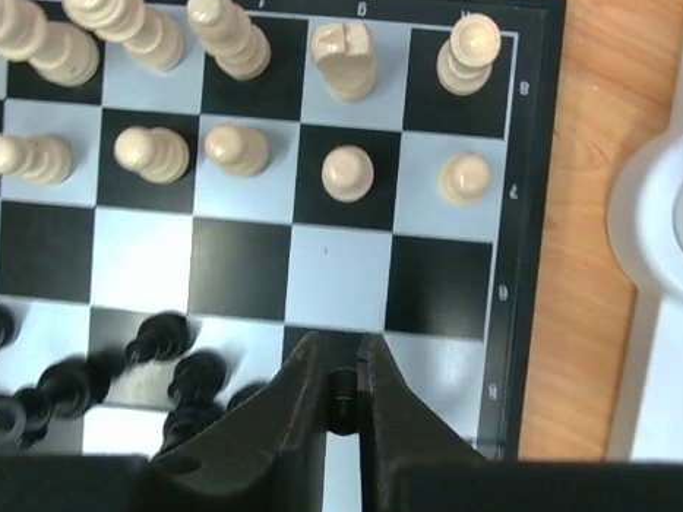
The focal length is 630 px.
Prompt: Estimate how far from the lens the point at (98, 62) is. (in m)
Response: About 0.202 meters.

Prompt: the depth at the point at (616, 21)? (in m)
Response: That's 0.204 meters.

Prompt: What distance separates the point at (506, 174) from the camera? (in m)
Response: It's 0.194 meters away.

